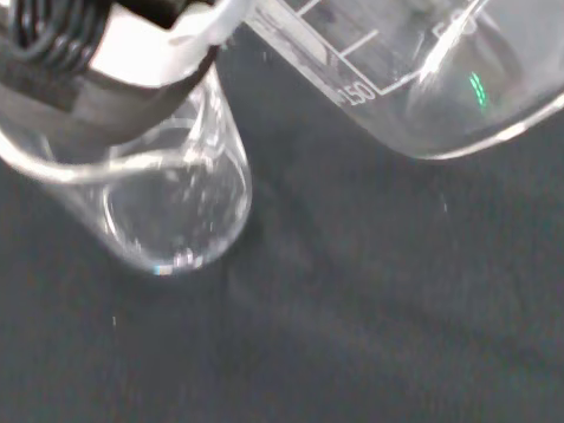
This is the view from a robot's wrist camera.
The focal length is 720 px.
What's the depth to pixel (238, 119)?
1) 11.9 cm 2) 7.4 cm 3) 31.1 cm 4) 19.2 cm
3
Give me the range from the camera to pixel (426, 221).
1) 45.3 cm 2) 28.5 cm
2
Checking: how far is pixel (34, 376) from my camera right now?
1) 52.7 cm 2) 27.9 cm
2
how far away is pixel (234, 417) from pixel (36, 411)
1) 14.7 cm 2) 7.7 cm
2
How far is pixel (224, 259) from where the picture was taken?
1) 59.0 cm 2) 247.7 cm 3) 28.8 cm 4) 120.9 cm
3
